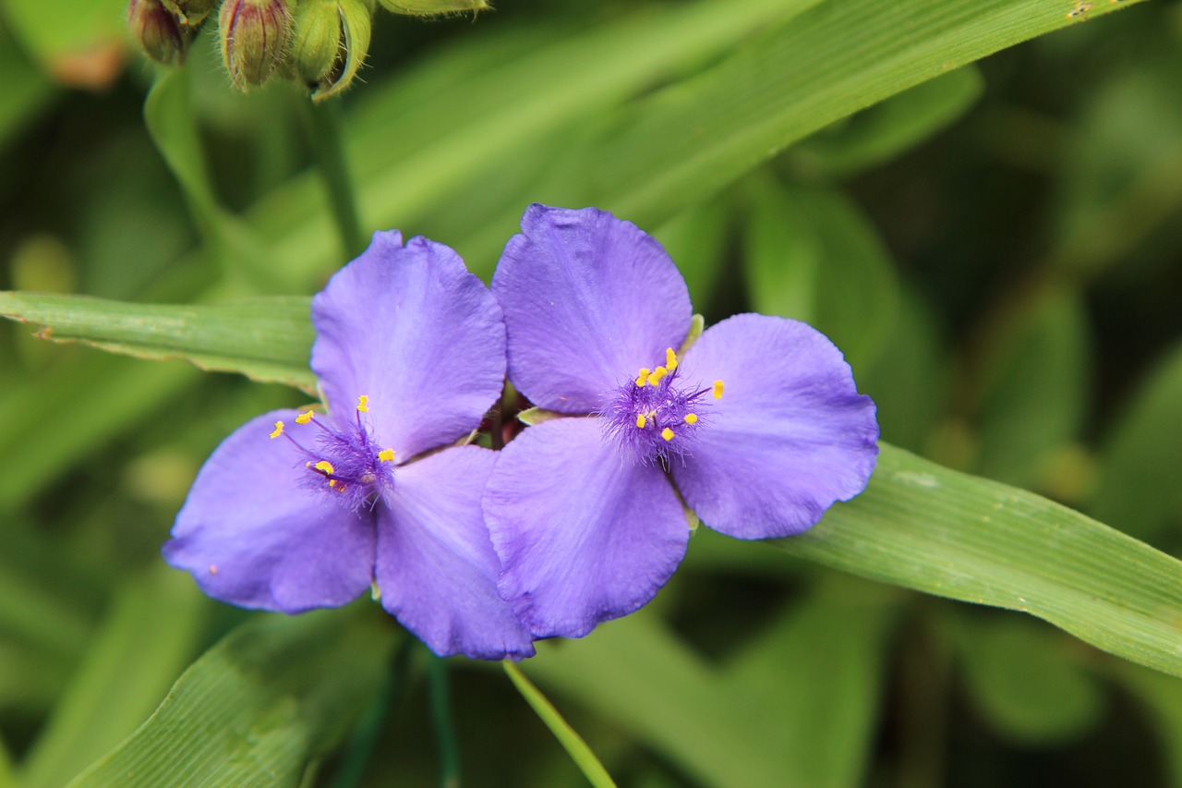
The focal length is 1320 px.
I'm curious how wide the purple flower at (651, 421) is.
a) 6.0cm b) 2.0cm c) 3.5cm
c
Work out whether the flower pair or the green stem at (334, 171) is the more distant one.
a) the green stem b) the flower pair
a
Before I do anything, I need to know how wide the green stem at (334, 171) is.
0.3cm
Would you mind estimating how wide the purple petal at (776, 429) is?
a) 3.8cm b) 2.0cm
b
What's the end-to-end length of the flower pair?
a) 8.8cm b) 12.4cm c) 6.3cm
c
